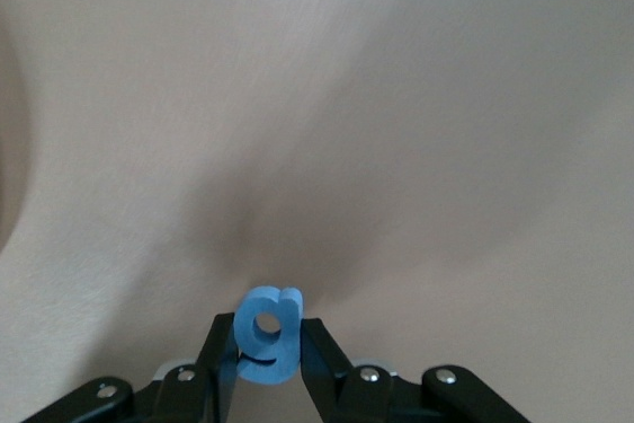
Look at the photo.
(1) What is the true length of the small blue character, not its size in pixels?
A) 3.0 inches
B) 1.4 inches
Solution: B)
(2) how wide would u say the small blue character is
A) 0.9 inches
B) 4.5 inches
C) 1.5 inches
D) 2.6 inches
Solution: A)
